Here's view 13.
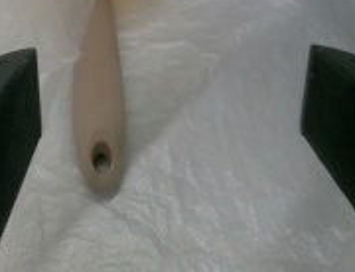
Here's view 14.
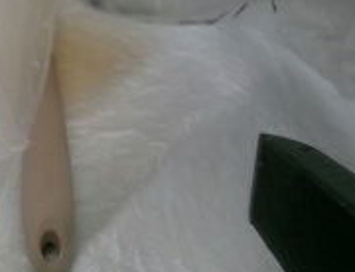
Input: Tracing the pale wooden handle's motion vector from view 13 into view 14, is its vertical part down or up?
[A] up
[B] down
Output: [B]
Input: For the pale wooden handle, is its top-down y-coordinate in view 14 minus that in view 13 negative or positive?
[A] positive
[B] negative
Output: [A]
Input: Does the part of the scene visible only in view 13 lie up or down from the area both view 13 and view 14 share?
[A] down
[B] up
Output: [A]
